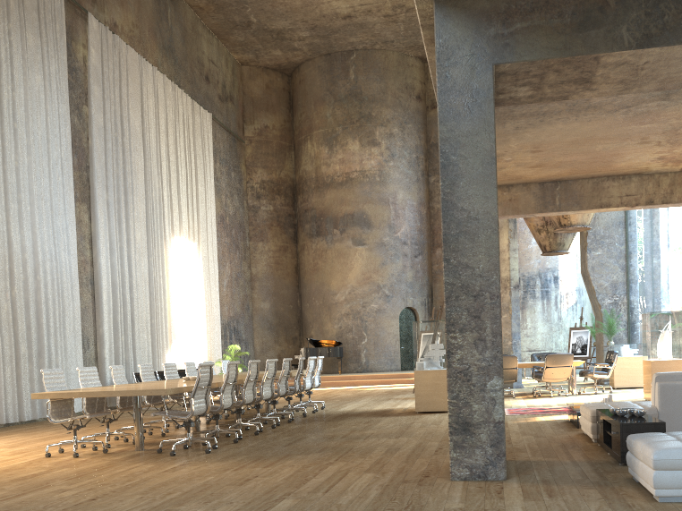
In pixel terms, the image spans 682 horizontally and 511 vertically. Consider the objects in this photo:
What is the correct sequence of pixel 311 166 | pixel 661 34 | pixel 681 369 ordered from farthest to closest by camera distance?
pixel 311 166
pixel 681 369
pixel 661 34

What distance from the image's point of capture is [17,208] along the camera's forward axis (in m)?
14.7

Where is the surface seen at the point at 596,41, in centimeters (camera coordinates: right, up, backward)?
(194, 160, -634)

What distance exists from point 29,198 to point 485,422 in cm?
1154

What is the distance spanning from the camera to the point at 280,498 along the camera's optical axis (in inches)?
222

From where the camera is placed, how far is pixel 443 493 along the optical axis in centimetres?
559

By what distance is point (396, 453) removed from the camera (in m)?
7.97

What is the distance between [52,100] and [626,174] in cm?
1092

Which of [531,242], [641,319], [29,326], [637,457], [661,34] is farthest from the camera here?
[641,319]

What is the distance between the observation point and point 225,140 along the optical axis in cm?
2739

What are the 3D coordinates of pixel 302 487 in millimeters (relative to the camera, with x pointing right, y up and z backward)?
(-306, -1845, -6107)

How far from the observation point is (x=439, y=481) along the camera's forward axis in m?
6.10

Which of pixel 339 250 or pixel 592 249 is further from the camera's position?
pixel 339 250

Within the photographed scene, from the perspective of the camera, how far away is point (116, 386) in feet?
32.6

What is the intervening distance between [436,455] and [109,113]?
1355cm

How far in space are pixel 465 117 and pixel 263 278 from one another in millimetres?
23027

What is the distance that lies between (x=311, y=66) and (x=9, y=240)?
17268 mm

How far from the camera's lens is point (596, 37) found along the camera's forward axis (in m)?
6.34

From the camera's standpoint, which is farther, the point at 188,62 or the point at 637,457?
the point at 188,62

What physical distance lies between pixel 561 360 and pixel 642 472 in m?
10.5

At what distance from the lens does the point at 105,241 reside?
1776 centimetres

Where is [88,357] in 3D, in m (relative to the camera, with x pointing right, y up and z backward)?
(-5.43, -2.18, -16.76)

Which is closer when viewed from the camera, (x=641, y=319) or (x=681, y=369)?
(x=681, y=369)
